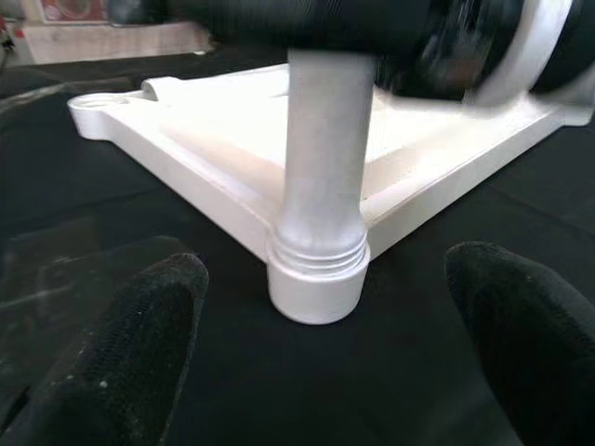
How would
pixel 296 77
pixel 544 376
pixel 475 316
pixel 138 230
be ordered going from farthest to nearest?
pixel 138 230 > pixel 296 77 > pixel 475 316 > pixel 544 376

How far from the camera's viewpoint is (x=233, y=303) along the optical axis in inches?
7.68

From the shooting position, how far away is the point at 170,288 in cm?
8.0

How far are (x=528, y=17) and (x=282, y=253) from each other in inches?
4.89

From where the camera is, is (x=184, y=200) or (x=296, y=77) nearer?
(x=296, y=77)

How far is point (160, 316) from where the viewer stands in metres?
0.07

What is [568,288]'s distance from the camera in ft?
0.23

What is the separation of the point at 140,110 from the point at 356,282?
0.920ft

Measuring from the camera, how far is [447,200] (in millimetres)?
285

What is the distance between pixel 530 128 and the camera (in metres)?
0.38

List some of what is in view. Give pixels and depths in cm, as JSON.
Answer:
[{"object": "socket", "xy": [316, 279], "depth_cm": 17.2}]

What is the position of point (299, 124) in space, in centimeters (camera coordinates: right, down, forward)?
(0.1, -3.8, 14.3)

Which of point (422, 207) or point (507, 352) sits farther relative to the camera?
point (422, 207)

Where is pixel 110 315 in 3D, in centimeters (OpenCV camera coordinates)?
(-3.5, 1.7, 6.9)

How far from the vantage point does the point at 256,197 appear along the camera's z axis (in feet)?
0.75

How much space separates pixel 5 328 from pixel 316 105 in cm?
17.7

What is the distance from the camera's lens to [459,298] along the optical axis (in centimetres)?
9.4

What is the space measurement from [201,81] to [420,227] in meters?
0.29
